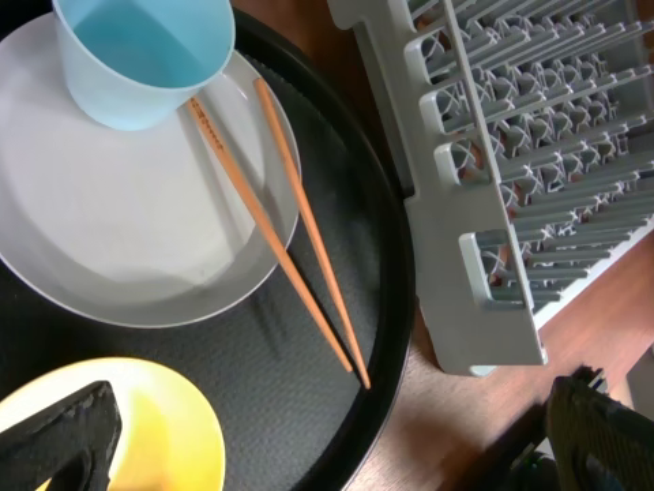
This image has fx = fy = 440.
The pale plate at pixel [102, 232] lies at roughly 255mm from the camera.
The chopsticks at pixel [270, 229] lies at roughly 288mm from the camera.
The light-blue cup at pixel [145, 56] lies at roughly 268mm from the camera.
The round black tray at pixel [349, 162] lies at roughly 363mm from the camera.
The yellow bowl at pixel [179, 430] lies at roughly 245mm from the camera.
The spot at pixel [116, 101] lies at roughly 217mm from the camera.
